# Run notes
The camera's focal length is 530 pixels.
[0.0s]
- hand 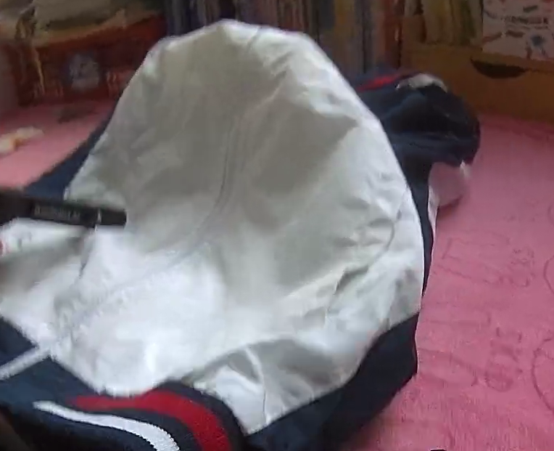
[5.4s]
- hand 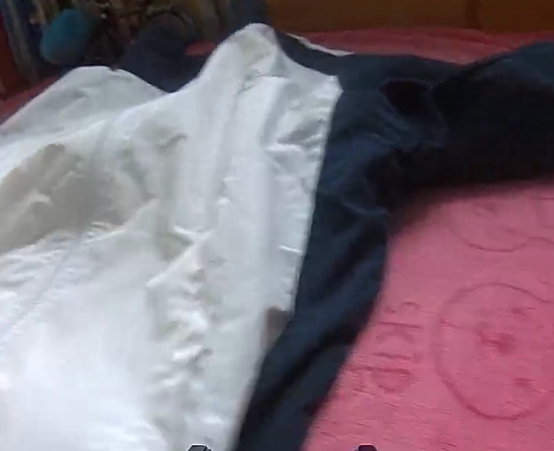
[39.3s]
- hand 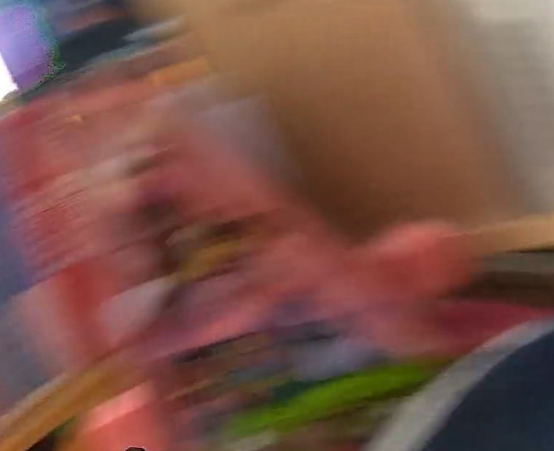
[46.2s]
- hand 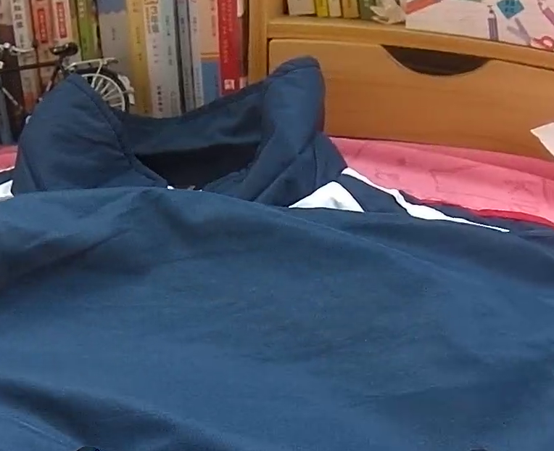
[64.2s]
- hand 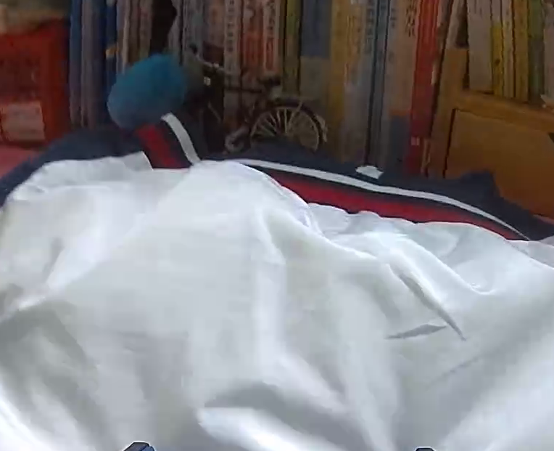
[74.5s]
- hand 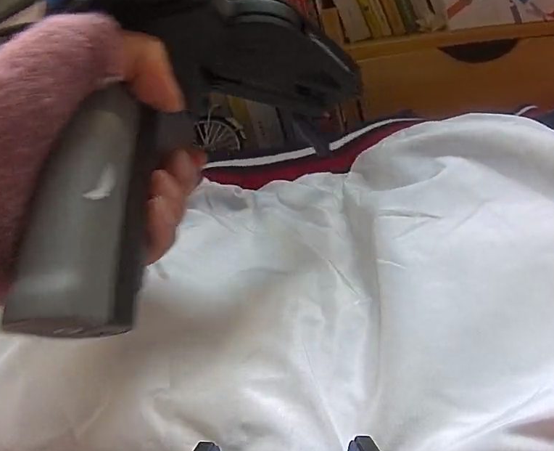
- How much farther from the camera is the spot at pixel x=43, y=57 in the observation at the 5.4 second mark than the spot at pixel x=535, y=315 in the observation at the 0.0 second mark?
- 14.0in.
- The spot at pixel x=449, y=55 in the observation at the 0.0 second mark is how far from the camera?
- 26.2in.
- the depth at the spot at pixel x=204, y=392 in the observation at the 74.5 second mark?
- 6.3in.
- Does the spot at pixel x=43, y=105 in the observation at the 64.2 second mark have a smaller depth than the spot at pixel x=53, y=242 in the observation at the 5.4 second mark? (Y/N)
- N.
